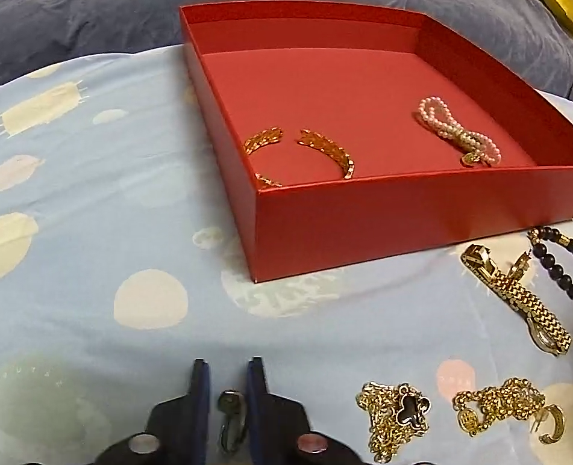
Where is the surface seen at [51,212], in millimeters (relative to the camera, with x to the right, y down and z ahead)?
(-115, -13, 158)

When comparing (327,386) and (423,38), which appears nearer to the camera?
(327,386)

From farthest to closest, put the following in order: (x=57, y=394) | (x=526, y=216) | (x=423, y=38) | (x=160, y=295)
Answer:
(x=423, y=38), (x=526, y=216), (x=160, y=295), (x=57, y=394)

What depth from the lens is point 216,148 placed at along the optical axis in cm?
18.0

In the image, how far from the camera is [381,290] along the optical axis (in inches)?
6.02

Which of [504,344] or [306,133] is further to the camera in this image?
[306,133]

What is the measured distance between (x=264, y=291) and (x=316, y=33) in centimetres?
26.7

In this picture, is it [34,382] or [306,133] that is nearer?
[34,382]

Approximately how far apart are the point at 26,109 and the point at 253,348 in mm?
246

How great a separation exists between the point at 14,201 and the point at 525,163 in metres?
0.34

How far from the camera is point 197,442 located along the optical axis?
0.246 ft

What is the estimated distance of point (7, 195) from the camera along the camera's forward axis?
16.3 centimetres

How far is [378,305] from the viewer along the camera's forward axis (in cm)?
14.8

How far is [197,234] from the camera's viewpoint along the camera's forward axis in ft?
0.53

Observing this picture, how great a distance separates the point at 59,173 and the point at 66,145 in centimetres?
2.8

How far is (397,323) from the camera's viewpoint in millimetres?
143

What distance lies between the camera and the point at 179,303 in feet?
0.45

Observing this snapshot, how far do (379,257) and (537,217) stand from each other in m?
0.11

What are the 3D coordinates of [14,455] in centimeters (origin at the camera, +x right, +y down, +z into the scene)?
(-9.1, 7.4, 8.5)

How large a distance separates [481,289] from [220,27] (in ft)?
0.89

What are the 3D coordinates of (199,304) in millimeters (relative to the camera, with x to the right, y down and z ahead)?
(-33, 27, 138)

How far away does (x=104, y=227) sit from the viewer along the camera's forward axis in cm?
15.7

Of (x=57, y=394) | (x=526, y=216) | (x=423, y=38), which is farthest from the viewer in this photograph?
(x=423, y=38)
